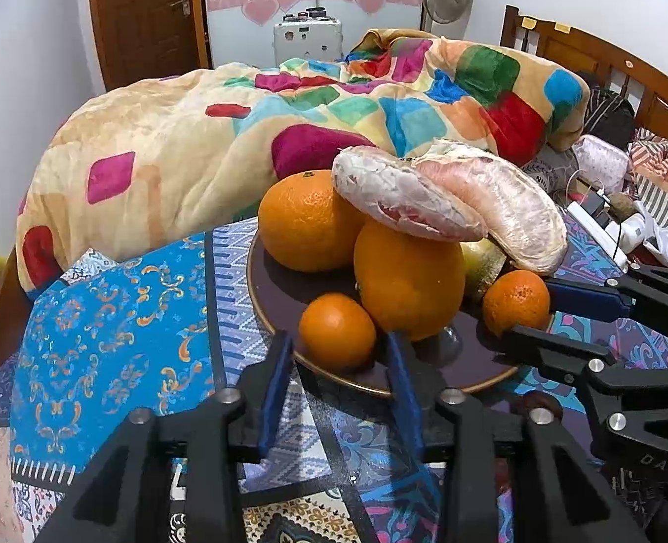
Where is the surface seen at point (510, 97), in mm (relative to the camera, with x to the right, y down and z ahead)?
(357, -350, 463)

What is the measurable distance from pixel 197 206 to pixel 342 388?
0.31 meters

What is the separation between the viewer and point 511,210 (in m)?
0.15

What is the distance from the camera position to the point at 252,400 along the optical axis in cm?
7.9

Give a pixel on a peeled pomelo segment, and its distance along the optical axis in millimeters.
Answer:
(405, 201), 98 millimeters

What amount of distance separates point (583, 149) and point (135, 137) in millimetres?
1106

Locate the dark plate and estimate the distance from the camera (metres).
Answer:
(271, 308), 0.157 metres

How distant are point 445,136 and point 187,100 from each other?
55.5cm

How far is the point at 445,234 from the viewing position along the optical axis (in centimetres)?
9.9

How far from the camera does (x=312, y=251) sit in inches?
6.00

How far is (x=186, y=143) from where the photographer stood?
0.38 m

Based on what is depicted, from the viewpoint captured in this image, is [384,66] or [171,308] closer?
[171,308]

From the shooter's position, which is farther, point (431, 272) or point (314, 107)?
point (314, 107)

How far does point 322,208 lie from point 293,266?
37 millimetres

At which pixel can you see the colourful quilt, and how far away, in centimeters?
(191, 142), 38.4 centimeters

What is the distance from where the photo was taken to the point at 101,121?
0.40 metres

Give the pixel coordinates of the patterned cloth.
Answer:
(109, 319)

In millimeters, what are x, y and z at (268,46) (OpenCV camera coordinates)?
(-413, -1368, 1451)

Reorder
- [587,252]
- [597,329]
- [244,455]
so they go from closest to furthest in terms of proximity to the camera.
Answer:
[244,455] → [597,329] → [587,252]

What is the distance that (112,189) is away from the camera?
1.135 feet

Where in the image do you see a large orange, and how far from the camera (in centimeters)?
[408, 283], 11.5 centimeters

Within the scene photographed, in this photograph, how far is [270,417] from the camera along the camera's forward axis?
0.250 feet
